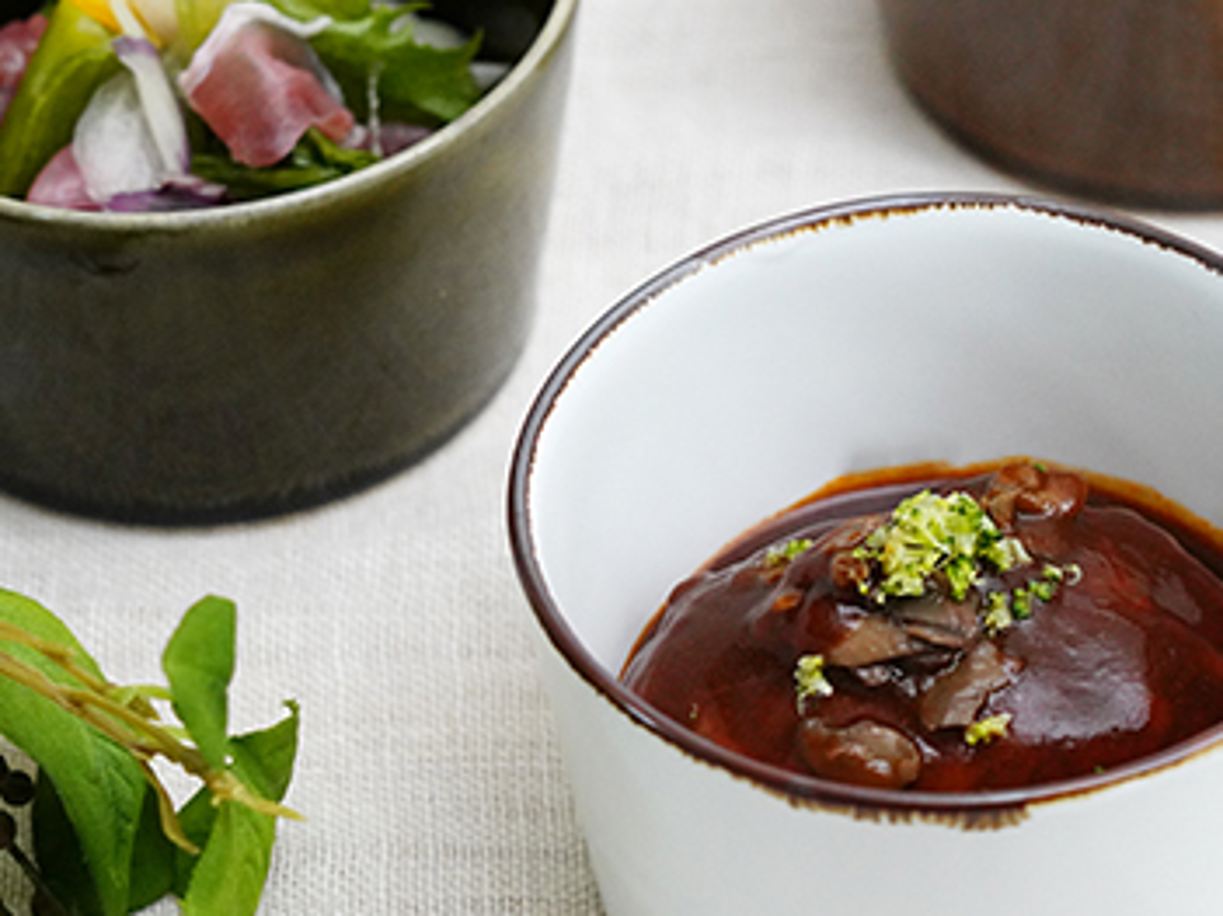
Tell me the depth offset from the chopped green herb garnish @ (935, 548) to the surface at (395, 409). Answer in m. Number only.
0.095

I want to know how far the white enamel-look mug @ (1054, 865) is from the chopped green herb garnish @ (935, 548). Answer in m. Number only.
0.045

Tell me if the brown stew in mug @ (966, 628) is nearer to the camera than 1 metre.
Yes.

